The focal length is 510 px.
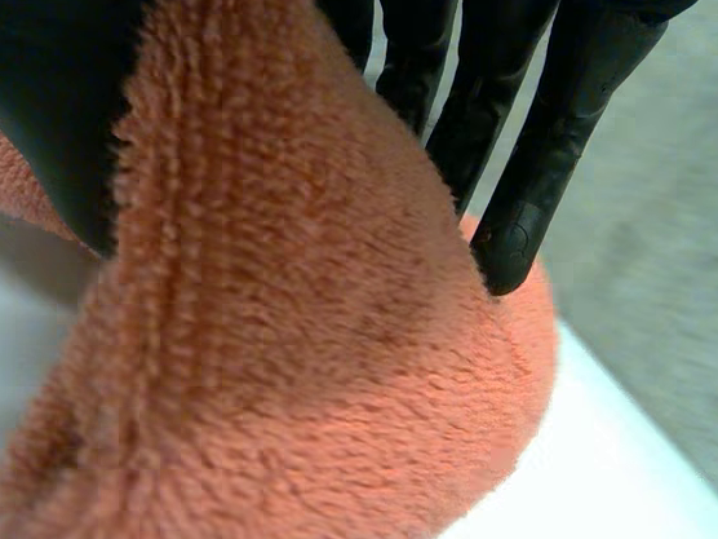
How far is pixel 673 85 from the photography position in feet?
1.793

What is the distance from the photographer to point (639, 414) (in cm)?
51.2

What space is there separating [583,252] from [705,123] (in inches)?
6.78

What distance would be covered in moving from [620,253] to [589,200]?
6.9 cm

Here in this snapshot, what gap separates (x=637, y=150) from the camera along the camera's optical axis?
1.841 feet

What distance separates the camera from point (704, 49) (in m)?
0.533

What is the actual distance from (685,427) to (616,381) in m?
0.073

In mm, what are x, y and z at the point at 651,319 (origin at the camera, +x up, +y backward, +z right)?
(-53, -539, 306)

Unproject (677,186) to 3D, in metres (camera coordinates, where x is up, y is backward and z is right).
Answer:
(0.086, -0.536, 0.330)

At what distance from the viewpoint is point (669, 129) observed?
0.545m

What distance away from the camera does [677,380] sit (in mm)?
521

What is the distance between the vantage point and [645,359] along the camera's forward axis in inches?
21.21

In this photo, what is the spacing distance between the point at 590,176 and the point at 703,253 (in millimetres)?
139

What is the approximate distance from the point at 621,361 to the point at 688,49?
333mm

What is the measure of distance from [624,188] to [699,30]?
6.76 inches

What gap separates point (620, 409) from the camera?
46.6cm

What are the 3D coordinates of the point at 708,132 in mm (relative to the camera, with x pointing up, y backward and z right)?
(138, -525, 353)

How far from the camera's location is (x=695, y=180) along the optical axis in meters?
0.528
